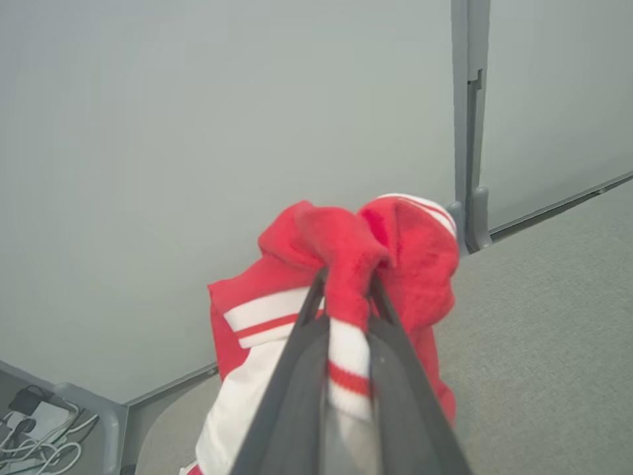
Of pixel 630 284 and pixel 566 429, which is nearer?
pixel 566 429

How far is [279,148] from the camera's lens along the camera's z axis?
52.0 centimetres

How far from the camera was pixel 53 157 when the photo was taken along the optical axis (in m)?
0.447

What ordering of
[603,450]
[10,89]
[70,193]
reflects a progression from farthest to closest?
[70,193] → [10,89] → [603,450]

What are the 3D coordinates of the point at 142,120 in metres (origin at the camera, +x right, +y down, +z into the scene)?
(-0.227, -0.154, 0.454)

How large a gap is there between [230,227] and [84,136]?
0.769 feet

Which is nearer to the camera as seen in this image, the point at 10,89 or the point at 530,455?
the point at 530,455

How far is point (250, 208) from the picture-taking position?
579 millimetres

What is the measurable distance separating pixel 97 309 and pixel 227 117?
0.413 metres

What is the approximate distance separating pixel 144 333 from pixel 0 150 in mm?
386

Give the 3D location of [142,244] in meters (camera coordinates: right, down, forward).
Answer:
(-0.282, 0.012, 0.557)

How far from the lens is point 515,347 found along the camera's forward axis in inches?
13.05

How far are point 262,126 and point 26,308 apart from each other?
48.5 cm

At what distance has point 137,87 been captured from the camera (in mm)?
431

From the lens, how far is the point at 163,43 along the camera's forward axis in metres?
0.412

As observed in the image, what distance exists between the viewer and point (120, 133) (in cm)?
45.5

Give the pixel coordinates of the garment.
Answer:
(341,251)

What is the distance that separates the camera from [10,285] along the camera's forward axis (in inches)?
20.69
